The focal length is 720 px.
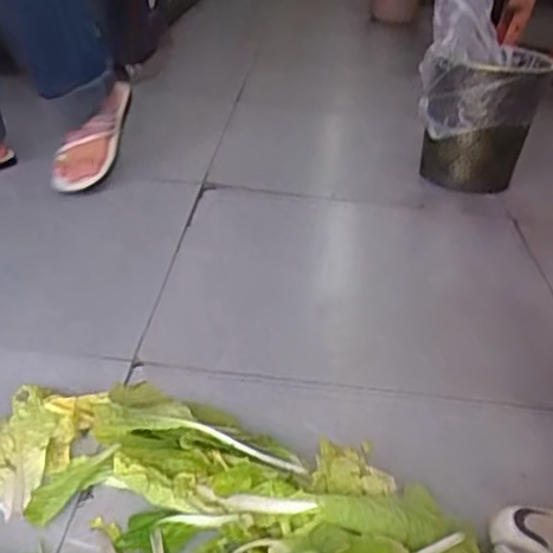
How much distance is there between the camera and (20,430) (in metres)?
0.73

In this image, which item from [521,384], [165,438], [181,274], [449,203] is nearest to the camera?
[165,438]

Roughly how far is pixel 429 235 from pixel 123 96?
685mm

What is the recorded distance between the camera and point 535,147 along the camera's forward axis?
2.27 metres

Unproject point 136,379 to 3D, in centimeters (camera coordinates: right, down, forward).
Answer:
(-16.6, 12.2, 84.0)

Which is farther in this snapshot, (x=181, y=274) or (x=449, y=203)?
(x=449, y=203)

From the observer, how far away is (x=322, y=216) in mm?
1379

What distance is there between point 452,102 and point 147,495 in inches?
44.05

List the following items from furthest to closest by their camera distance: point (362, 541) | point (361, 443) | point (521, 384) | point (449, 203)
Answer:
point (449, 203), point (521, 384), point (361, 443), point (362, 541)

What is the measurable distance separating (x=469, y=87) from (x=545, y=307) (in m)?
0.54

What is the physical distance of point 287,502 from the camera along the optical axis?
0.60 m

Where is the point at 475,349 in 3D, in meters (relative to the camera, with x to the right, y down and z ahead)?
(0.279, 0.104, 1.019)

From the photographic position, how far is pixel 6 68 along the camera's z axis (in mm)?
1391

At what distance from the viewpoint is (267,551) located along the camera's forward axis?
57.5cm

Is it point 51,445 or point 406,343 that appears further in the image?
point 406,343

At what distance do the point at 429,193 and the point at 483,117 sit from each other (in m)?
0.18

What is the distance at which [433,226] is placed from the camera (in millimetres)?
1444

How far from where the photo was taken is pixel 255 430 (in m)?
0.76

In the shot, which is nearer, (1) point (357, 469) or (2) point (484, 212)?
(1) point (357, 469)

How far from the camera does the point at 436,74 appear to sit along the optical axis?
1.57 m

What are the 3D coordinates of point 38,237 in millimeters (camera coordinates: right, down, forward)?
(-419, -69, 1249)

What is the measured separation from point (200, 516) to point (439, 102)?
3.739 ft

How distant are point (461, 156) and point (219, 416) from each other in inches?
38.22
